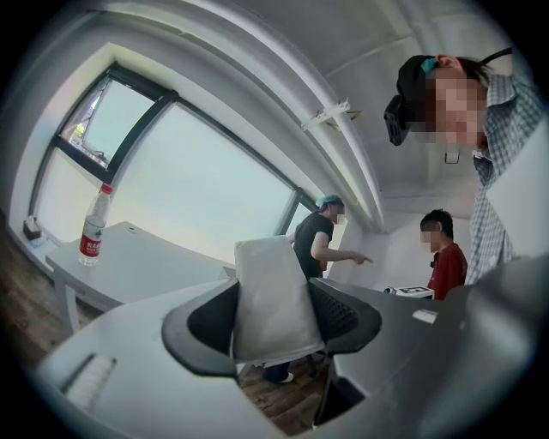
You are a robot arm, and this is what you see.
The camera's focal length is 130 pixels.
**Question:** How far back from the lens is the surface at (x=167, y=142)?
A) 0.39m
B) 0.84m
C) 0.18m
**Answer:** B) 0.84m

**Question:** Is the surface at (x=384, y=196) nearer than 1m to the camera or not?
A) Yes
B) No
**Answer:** B) No

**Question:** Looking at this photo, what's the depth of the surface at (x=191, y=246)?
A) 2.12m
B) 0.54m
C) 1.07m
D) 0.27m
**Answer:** C) 1.07m

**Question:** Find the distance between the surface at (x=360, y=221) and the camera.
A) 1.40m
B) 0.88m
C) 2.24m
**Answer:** C) 2.24m

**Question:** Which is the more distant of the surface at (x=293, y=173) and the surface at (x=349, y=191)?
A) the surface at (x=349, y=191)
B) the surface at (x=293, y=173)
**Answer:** A) the surface at (x=349, y=191)

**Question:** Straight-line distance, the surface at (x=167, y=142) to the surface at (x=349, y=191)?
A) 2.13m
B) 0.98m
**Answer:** A) 2.13m

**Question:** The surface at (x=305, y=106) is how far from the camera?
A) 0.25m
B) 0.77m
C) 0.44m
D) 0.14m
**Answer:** B) 0.77m

